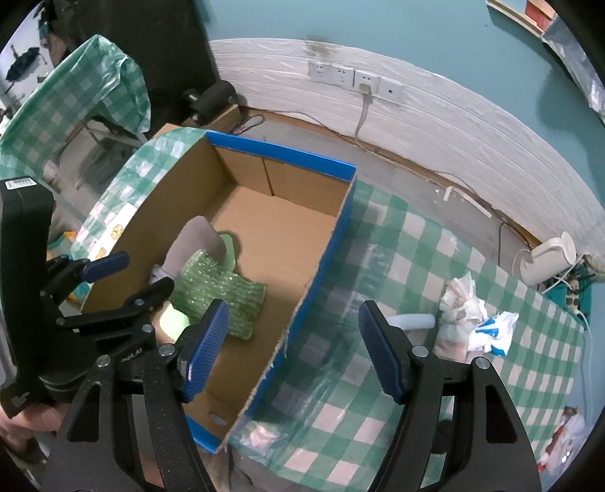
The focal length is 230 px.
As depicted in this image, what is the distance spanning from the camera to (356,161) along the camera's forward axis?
841 millimetres

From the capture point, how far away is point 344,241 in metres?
0.316

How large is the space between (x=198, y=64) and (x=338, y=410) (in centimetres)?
121.6

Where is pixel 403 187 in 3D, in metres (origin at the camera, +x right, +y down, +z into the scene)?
(0.408, -0.212, 0.776)

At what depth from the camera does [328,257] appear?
0.827 ft

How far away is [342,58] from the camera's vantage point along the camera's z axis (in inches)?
22.30

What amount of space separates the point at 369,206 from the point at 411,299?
0.146m

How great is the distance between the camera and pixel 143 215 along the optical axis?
252 mm

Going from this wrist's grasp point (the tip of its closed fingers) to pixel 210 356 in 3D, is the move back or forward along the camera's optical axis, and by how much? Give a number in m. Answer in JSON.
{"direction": "back", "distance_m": 0.043}

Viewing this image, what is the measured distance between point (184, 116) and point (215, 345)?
43.57 inches

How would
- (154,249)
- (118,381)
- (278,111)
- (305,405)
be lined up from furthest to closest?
(278,111)
(154,249)
(305,405)
(118,381)

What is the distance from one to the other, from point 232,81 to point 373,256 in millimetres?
1055

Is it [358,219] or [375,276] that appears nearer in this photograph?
[375,276]

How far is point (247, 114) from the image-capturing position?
102.0cm

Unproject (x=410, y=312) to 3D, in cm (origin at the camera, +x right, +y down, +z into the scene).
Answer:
(15.1, 8.6, 26.4)

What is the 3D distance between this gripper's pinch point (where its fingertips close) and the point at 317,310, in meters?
0.159

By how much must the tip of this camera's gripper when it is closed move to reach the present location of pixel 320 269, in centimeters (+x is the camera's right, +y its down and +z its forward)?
(2.5, -1.4, 8.7)

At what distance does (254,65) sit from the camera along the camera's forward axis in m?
0.745

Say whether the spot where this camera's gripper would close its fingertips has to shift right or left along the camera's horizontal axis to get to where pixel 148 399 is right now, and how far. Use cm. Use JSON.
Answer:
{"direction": "left", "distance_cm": 4.4}

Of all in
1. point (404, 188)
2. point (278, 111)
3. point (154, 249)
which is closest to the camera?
point (154, 249)

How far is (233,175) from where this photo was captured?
364mm

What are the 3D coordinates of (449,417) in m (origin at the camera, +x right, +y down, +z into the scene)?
(0.224, 0.245, 0.206)

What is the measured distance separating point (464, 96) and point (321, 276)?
0.681 meters

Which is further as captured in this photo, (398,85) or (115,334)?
(398,85)

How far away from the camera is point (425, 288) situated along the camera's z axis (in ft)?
0.902

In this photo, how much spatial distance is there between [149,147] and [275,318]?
0.473 meters

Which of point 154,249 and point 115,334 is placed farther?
point 154,249
